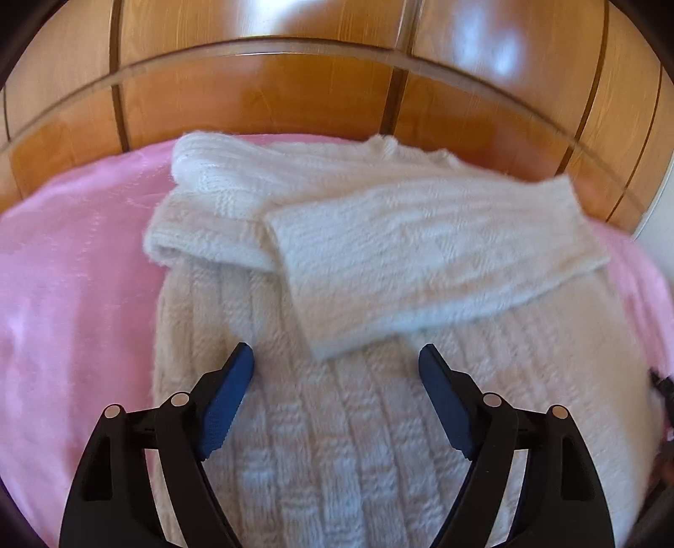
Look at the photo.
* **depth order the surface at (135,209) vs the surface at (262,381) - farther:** the surface at (135,209)
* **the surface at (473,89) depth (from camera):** 261 millimetres
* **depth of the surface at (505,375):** 114 millimetres
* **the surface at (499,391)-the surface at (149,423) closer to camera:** the surface at (149,423)
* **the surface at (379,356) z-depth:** 116 millimetres
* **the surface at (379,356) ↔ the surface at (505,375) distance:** 74 millimetres
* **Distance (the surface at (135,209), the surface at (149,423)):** 189 millimetres
